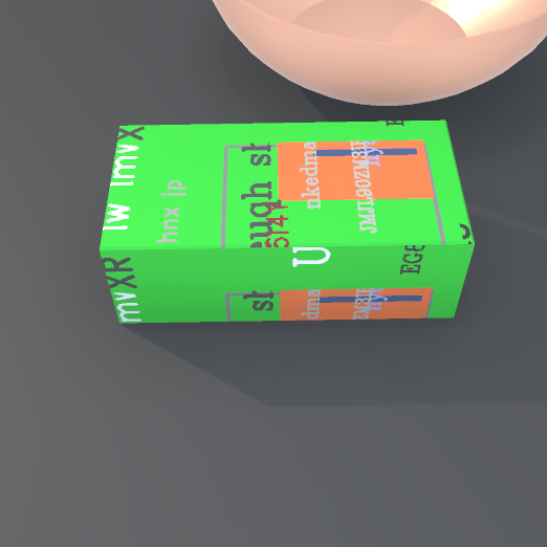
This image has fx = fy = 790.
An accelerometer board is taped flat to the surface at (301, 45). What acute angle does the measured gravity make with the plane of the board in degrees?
6°
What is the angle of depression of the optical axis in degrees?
51°
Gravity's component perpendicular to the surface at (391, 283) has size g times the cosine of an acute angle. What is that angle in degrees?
90°
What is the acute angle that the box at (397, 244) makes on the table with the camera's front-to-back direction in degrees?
90°
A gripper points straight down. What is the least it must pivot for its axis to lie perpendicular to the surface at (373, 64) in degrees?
80°
